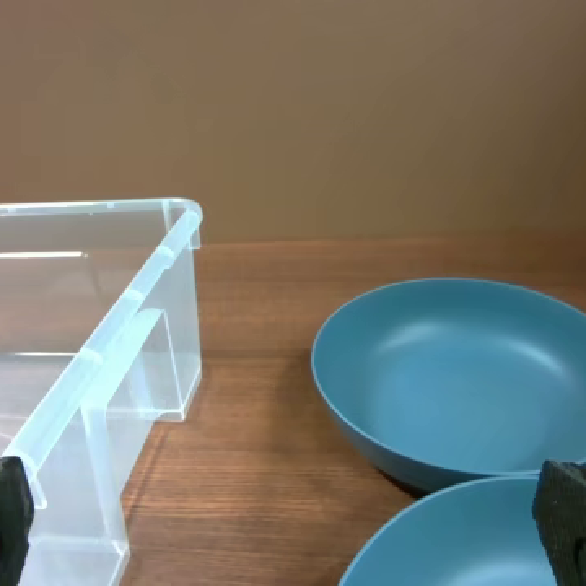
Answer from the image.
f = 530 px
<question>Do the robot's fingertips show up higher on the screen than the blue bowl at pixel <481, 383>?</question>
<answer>No.</answer>
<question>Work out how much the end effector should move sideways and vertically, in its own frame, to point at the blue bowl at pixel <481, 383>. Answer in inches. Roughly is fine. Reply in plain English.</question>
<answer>It's 5 inches to the right and 6 inches down in the gripper's frame.</answer>
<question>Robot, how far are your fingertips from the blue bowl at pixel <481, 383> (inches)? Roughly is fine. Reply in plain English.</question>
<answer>approx 13 inches</answer>
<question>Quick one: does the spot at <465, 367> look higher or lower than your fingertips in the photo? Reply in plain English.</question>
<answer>In the photo, the spot at <465, 367> appears higher than the fingertips.</answer>
